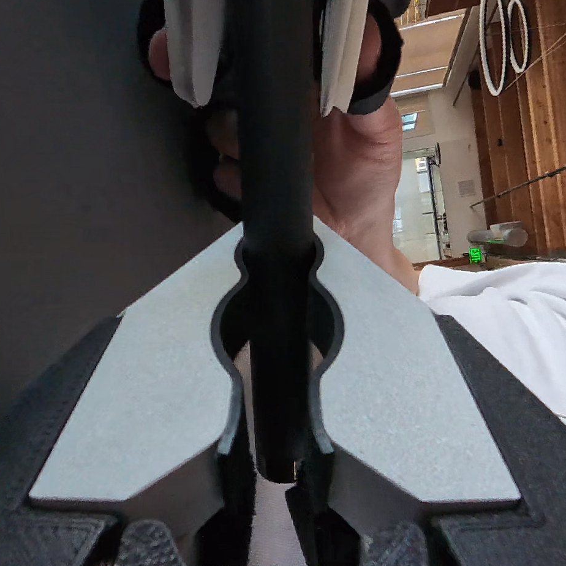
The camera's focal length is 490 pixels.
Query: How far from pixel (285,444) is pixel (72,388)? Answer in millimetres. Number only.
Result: 61
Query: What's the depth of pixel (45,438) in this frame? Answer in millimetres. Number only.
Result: 73
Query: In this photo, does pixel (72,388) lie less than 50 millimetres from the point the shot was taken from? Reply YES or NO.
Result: NO
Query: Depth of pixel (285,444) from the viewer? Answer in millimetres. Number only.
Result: 125
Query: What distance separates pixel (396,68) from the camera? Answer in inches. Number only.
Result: 6.4
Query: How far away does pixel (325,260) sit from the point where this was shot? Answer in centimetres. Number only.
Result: 11.1
